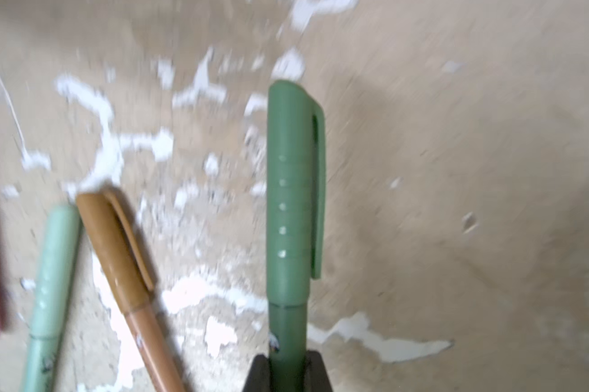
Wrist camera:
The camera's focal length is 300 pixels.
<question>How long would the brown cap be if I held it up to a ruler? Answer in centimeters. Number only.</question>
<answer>5.4</answer>
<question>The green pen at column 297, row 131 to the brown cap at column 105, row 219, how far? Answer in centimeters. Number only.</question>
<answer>10.9</answer>
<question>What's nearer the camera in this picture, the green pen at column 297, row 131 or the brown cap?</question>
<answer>green pen</answer>
